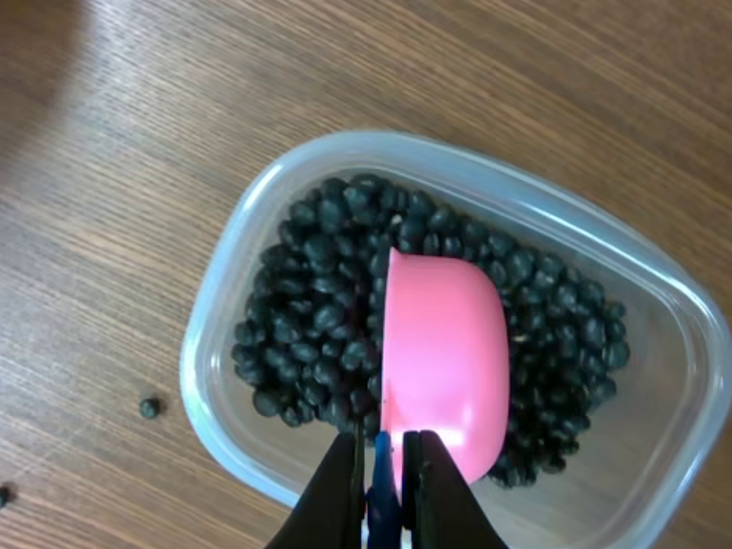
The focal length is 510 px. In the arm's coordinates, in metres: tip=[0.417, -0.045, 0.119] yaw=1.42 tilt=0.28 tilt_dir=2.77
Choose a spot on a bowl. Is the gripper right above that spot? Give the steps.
Bowl: pixel (665, 444)
Where the gripper would land: (375, 333)
Offset right in the picture ≈ 0.093 m
Offset up in the picture ≈ -0.030 m
Picture right, in the arm's axes = (cos(yaw), sin(yaw)) = (cos(1.42), sin(1.42)) = (0.150, 0.989)
Picture up, in the arm's axes = (-sin(yaw), cos(yaw)) = (-0.989, 0.150)
Move = offset right × picture right + offset up × picture up = 0.093 × (0.150, 0.989) + (-0.030) × (-0.989, 0.150) = (0.044, 0.087) m
Goal = tip + move = (0.417, -0.045) + (0.044, 0.087) = (0.461, 0.042) m
Distance to move = √(0.044² + 0.087²) = 0.097 m
Lined up (within 0.02 m)? 0.097 ≥ 0.02, so no
